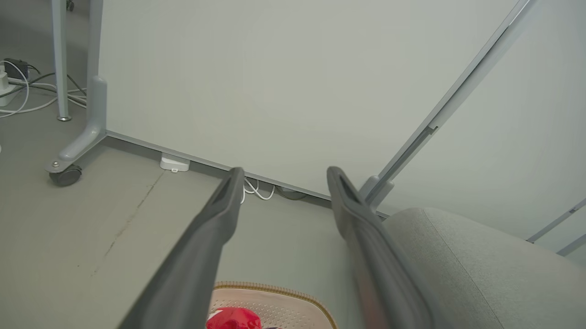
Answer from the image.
<question>What's the straight distance from the point at (528, 67) over to the point at (331, 293) in centimetres?</question>
<answer>91.9</answer>
<question>I want to know how far the point at (528, 67) is from the camera. [centimetres]</question>
<answer>64.6</answer>
<question>Check if the point at (172, 37) is closer to camera than the point at (264, 177). Answer yes or no.</question>
<answer>yes</answer>
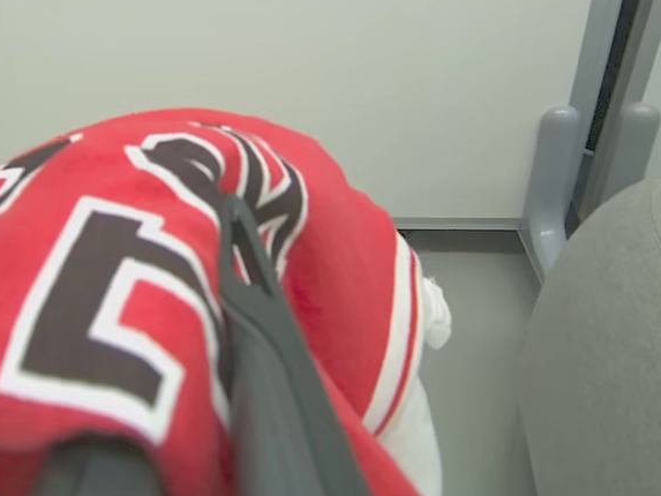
<question>What's the straight distance from the point at (145, 30) over to the point at (324, 67) in centimetres?</question>
<answer>21.3</answer>
<question>I want to know how far the point at (481, 30) is from the camera. [centimetres]</question>
<answer>61.5</answer>
